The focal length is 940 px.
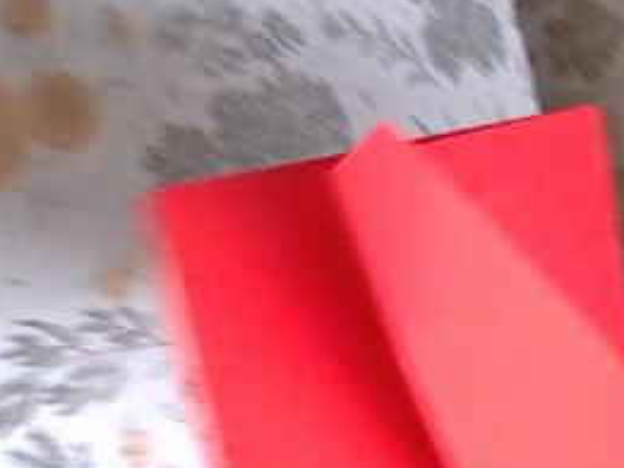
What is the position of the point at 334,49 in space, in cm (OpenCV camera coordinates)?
(1.3, -10.0, 50.4)

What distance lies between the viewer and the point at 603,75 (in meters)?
0.738

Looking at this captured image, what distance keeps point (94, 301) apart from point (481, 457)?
22.6 cm

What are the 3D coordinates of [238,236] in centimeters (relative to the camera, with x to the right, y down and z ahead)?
(-1.1, 0.0, 14.4)

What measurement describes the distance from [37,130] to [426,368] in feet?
0.790

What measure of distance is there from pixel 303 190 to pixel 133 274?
0.766 ft

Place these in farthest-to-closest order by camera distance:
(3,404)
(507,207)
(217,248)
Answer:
(3,404), (507,207), (217,248)

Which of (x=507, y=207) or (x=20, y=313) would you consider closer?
(x=507, y=207)

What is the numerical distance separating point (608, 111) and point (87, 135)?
1.638ft

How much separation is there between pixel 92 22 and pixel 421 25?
26.4 centimetres

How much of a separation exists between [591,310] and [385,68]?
374 millimetres

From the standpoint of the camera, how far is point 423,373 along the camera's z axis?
144 mm

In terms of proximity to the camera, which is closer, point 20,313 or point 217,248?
point 217,248

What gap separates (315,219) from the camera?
0.145 metres

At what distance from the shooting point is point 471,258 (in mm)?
146

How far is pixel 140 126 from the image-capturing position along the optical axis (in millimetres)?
385

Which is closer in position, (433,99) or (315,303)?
(315,303)

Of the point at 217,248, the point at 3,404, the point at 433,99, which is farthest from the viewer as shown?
the point at 433,99

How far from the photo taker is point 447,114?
58.8cm

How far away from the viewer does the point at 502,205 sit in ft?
0.556

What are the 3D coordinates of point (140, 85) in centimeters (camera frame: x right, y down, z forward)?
(-7.1, -6.2, 39.0)

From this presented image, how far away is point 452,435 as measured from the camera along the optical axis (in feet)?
0.489

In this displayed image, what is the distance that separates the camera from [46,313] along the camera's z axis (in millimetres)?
334
